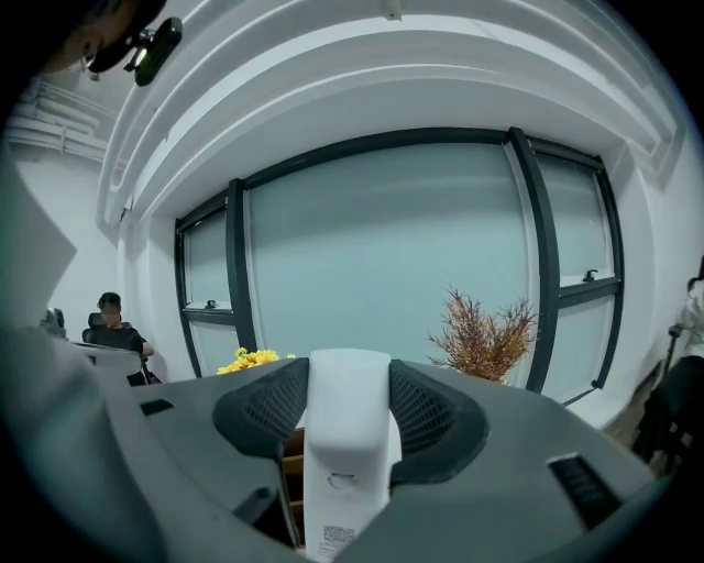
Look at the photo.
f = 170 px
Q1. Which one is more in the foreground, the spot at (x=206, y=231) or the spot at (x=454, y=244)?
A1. the spot at (x=454, y=244)

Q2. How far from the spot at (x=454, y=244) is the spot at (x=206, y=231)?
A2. 1666 millimetres

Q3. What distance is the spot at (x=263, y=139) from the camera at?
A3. 587 millimetres

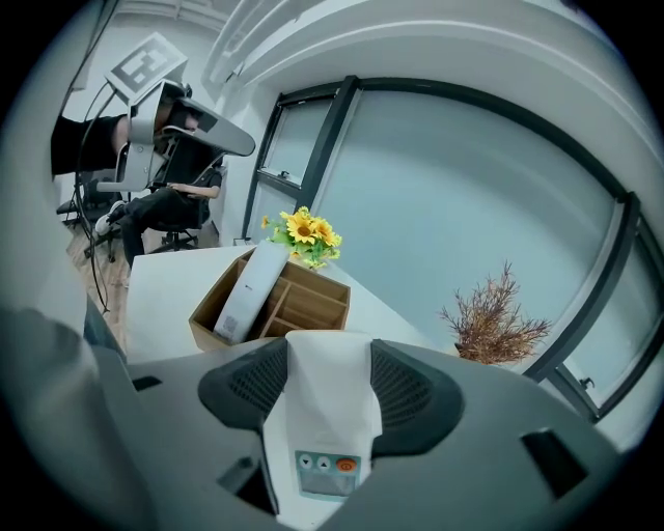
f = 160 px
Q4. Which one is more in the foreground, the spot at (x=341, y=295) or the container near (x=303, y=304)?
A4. the container near (x=303, y=304)

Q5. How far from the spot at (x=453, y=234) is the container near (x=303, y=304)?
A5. 716 millimetres

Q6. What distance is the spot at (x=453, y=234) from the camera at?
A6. 592 millimetres

